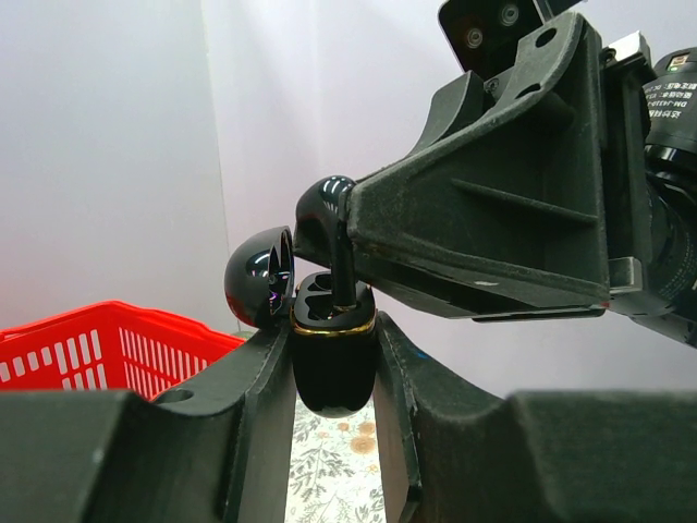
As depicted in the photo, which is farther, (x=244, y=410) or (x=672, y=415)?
(x=244, y=410)

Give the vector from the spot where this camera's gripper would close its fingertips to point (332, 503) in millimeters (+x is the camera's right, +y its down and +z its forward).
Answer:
(-8, 285, 390)

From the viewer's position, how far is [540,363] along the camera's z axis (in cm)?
63.8

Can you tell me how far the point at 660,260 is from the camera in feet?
0.583

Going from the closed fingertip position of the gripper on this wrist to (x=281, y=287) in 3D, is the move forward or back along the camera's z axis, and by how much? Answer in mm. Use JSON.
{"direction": "back", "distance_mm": 24}

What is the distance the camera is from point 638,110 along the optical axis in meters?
0.142

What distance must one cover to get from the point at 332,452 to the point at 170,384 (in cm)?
25.8

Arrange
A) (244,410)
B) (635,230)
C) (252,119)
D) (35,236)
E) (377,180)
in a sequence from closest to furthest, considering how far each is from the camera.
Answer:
(244,410)
(377,180)
(635,230)
(35,236)
(252,119)

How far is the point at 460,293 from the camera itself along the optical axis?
0.141m

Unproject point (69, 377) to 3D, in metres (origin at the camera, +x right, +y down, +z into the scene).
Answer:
(-0.365, 0.151, 0.570)

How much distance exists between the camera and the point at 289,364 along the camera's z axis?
0.110 m

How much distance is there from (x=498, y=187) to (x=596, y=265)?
35 millimetres

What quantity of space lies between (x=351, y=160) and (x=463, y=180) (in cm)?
61.7

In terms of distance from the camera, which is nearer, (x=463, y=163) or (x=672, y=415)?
(x=672, y=415)

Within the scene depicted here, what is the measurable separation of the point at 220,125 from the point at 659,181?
78.1cm

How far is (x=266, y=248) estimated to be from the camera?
124 mm

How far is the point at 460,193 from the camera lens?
11.2 centimetres

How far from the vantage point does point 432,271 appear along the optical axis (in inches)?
4.25

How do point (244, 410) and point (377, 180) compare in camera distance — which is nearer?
point (244, 410)

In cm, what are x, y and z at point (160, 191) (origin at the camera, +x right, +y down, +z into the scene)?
(-31.8, -13.2, 75.5)

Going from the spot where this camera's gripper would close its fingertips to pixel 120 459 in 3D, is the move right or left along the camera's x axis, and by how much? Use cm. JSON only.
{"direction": "left", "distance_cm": 1.6}

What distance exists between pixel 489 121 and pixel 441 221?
0.121ft

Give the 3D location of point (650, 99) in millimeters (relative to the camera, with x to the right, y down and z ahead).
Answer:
(144, -77, 195)

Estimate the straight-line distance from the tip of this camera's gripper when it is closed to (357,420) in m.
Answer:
0.609

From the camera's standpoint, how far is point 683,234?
0.187m

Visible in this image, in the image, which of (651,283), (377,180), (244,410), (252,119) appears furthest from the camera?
(252,119)

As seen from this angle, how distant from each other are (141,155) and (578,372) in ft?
2.527
